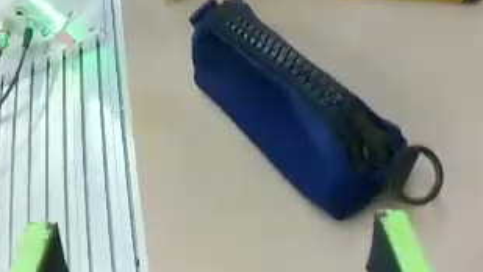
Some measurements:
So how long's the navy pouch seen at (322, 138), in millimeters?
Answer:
219 mm end to end.
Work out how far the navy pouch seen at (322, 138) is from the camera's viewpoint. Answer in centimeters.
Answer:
It's roughly 35.9 cm from the lens.
